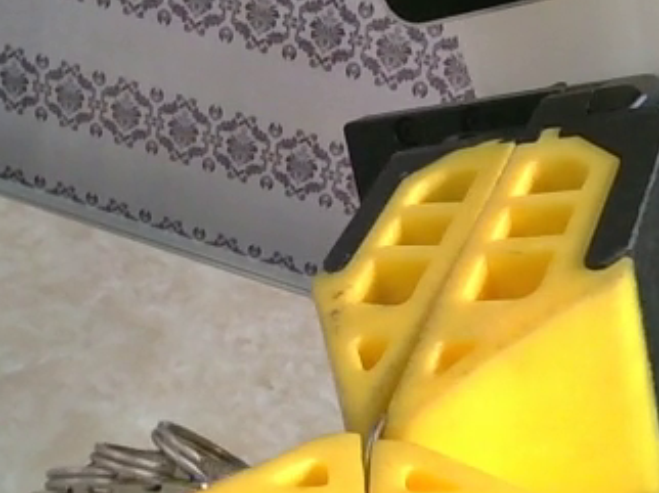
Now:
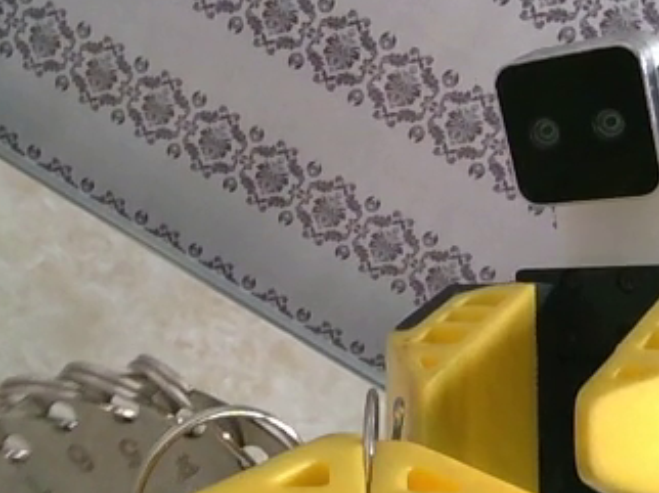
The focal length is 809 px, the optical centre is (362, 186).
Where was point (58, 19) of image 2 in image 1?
[75, 74]
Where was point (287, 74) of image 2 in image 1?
[285, 67]
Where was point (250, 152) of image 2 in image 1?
[275, 148]
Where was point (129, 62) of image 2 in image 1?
[146, 95]
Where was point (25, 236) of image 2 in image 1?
[84, 277]
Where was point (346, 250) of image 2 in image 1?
hidden
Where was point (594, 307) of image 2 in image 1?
moved
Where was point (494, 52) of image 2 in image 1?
out of view
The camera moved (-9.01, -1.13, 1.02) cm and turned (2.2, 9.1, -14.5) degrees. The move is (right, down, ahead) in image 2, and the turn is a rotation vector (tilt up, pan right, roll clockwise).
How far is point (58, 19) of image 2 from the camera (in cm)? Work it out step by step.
Match in image 1: (75, 74)
Lens distortion: small
With the camera's turn undone = (75, 74) rotated by (-2.2, -9.1, 14.5) degrees = (-39, 9)
Shift in x = -39 - 58 = -97 px
Pixels from centre = -39 - 362 = -401 px
Depth = (focal length * move right - pixels from centre * move ahead) / shift = (809 * (-9.01) - (-401) * 1.02) / (-97) = (-7289.09 - (-409.02)) / (-97) = -6880.07 / (-97) = 70.9 cm
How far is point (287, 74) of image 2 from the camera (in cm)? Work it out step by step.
Match in image 1: (285, 67)
Lens distortion: small
With the camera's turn undone = (285, 67) rotated by (-2.2, -9.1, 14.5) degrees = (184, 64)
Shift in x = 184 - 287 = -103 px
Pixels from centre = 184 - 362 = -178 px
Depth = (focal length * move right - pixels from centre * move ahead) / shift = (809 * (-9.01) - (-178) * 1.02) / (-103) = (-7289.09 - (-181.56)) / (-103) = -7107.53 / (-103) = 69.0 cm
